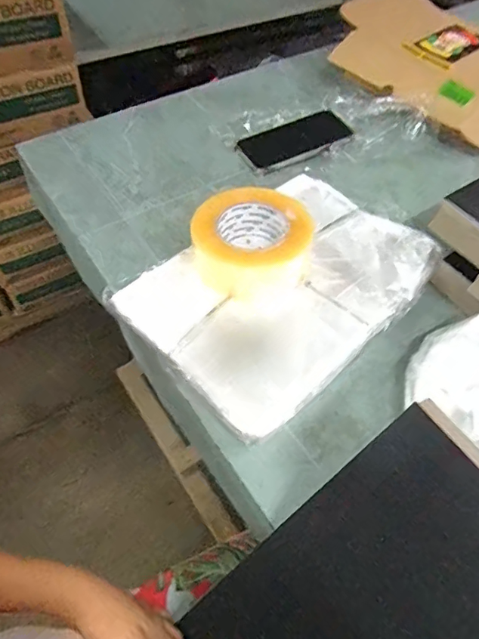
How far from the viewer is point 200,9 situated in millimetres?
1441

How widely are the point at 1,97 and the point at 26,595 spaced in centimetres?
101.3

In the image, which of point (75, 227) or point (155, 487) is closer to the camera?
point (75, 227)

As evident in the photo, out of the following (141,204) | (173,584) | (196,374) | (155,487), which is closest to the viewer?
(196,374)

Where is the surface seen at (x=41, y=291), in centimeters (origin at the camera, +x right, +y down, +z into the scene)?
(-61.1, -8.8, 145.5)

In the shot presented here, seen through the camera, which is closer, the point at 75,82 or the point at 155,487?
the point at 75,82

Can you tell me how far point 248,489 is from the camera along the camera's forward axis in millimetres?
417

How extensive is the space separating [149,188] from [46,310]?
101.4cm

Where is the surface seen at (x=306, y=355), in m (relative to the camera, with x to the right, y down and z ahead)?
(0.068, 0.036, 0.475)

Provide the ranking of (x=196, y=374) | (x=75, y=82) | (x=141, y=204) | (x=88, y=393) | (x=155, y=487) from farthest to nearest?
(x=88, y=393)
(x=155, y=487)
(x=75, y=82)
(x=141, y=204)
(x=196, y=374)

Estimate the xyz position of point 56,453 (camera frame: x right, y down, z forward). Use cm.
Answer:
(-53.2, 38.9, 136.5)

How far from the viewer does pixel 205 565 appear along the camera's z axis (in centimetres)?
54.1

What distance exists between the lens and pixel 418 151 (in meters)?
0.693

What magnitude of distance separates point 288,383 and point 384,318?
0.431 ft

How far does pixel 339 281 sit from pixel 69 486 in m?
1.109

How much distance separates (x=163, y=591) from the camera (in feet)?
1.672

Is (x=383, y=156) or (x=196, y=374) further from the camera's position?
(x=383, y=156)

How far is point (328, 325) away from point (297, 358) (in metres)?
0.051

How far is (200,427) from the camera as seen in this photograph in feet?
1.493

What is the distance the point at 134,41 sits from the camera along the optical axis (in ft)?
3.988

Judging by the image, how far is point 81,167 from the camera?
68.7 centimetres

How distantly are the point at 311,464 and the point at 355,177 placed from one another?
438mm

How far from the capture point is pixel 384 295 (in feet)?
1.687
